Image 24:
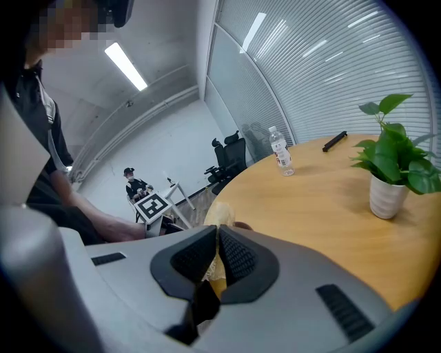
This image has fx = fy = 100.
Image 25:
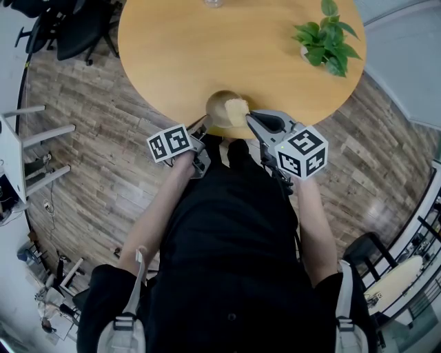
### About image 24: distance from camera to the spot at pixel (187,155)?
It's roughly 10.1 ft from the lens.

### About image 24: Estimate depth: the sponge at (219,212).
Somewhere near 0.4 ft.

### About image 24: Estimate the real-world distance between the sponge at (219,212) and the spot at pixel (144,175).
Roughly 12.3 ft in a straight line.

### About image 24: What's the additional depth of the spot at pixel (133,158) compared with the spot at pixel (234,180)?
Just about 6.8 ft.

